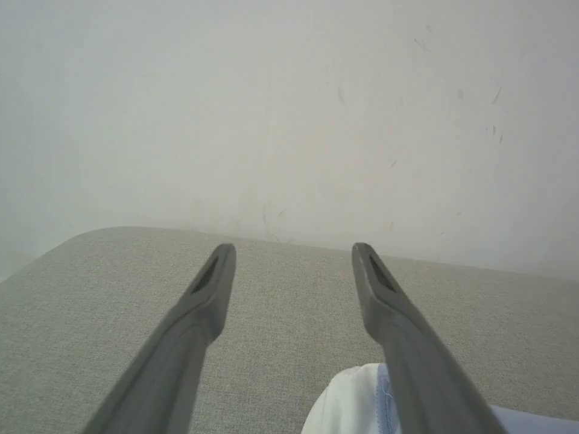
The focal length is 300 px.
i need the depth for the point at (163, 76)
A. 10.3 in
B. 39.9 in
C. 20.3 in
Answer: C
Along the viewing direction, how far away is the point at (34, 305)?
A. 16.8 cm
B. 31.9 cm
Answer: B
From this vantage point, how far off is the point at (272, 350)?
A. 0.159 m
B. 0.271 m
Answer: B
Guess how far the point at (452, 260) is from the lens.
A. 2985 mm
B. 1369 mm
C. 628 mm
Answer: C
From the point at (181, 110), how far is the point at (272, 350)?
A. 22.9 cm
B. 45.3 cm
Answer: B
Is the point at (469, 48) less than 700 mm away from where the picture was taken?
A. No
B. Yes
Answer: B
